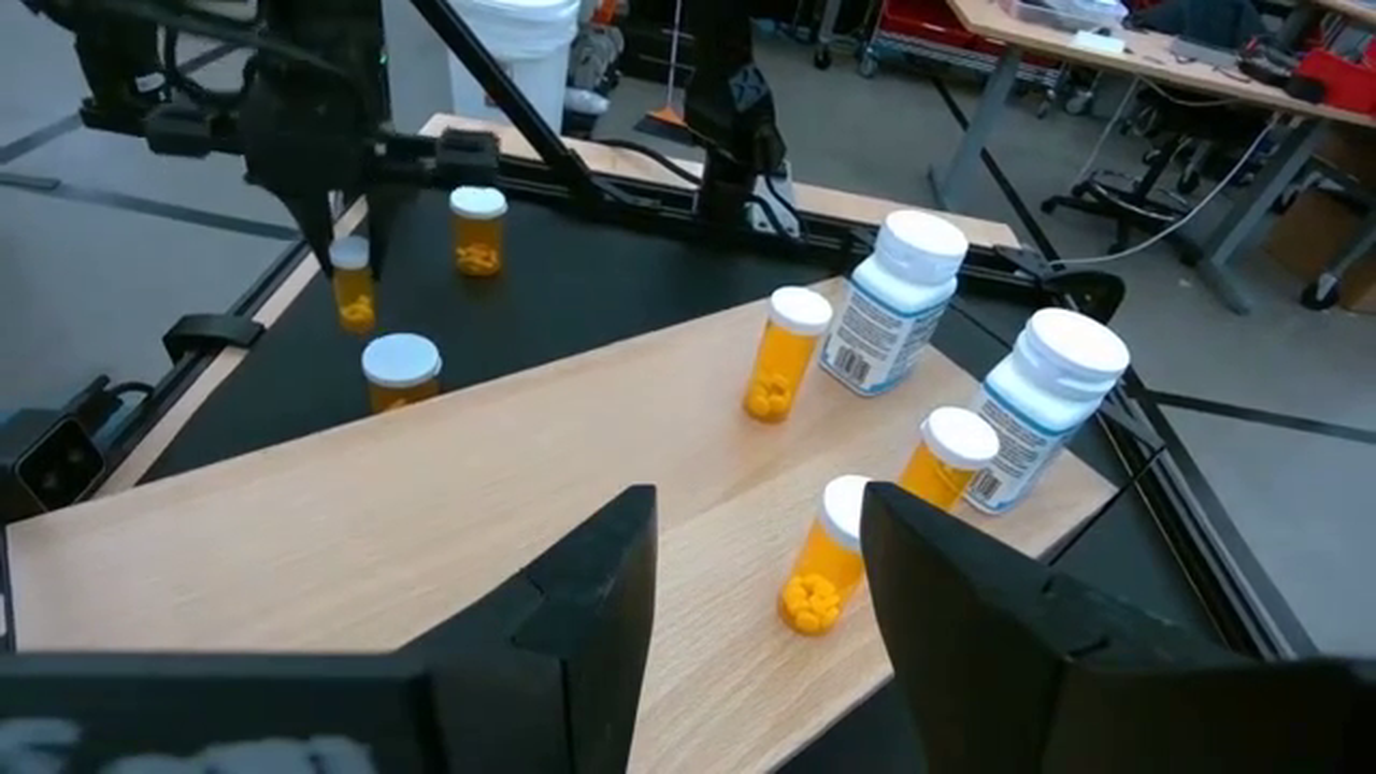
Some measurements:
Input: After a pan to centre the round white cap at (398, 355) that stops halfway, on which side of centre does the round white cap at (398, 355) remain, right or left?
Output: Left.
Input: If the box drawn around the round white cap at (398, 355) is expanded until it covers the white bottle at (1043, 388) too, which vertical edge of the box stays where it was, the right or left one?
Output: Left.
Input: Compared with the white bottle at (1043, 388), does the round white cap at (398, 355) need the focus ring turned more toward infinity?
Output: Yes.
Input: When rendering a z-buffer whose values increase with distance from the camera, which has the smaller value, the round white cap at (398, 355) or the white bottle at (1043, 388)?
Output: The white bottle.
